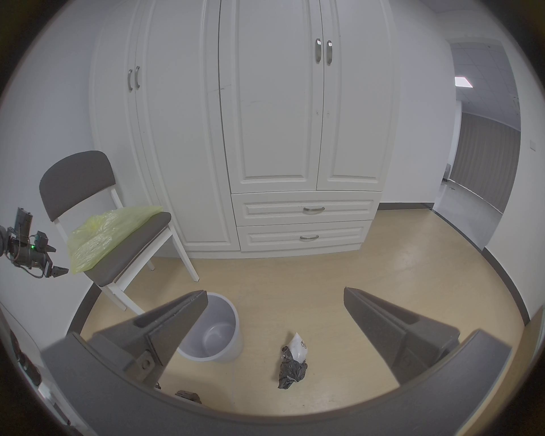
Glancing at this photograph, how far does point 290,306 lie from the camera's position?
0.64 metres

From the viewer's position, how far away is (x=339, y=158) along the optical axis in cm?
59.5

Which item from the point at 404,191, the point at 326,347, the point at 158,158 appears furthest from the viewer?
the point at 404,191

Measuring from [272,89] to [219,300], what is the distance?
788 millimetres

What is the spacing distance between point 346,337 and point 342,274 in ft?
1.19

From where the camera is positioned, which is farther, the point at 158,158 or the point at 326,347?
the point at 158,158

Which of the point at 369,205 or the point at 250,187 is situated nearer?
the point at 250,187

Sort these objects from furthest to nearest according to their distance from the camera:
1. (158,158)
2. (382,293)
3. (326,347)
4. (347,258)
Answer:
(347,258), (382,293), (158,158), (326,347)

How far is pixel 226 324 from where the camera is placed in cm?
53.9

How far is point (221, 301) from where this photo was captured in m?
0.45

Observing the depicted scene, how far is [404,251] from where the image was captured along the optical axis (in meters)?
0.88

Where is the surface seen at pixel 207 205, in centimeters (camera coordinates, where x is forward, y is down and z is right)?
(68.5, -6.2, -31.7)

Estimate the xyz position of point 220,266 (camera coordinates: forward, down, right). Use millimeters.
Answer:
(851, 295, -315)

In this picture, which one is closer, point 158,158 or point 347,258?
point 158,158

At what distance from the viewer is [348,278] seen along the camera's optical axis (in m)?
0.76

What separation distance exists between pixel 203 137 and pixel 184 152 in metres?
0.11

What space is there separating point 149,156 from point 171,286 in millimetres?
703

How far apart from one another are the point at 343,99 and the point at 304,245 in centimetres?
76.1

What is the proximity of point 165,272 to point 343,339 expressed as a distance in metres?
1.05

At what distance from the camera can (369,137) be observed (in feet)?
1.78

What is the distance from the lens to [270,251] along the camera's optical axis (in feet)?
2.87

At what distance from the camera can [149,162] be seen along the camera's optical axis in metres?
0.54

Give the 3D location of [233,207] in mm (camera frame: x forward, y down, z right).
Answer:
(697, -56, -187)
